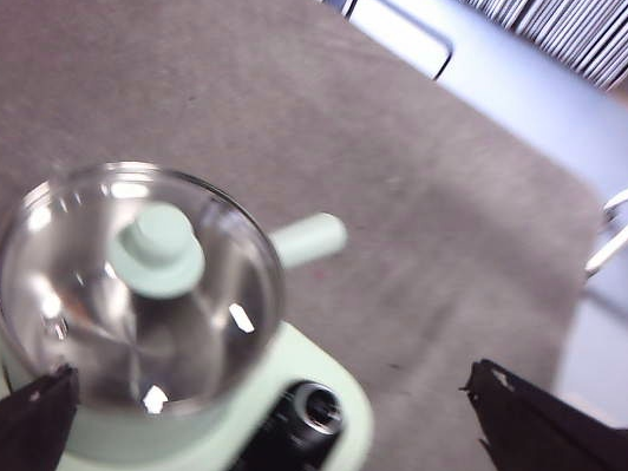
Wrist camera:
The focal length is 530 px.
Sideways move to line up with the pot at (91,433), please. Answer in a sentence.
Laterally, the pot at (91,433) lies away from the gripper tips by 3.8 inches left.
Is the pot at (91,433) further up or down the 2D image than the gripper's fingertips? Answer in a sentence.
The pot at (91,433) is further down in the 2D image.
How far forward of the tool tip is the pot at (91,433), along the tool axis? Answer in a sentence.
The axial distance from the jaws to the pot at (91,433) is 4.8 inches.
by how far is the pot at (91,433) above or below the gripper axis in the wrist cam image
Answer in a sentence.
The up/down offset of the pot at (91,433) from the tool axis, in the tool frame, is 4.5 inches down.
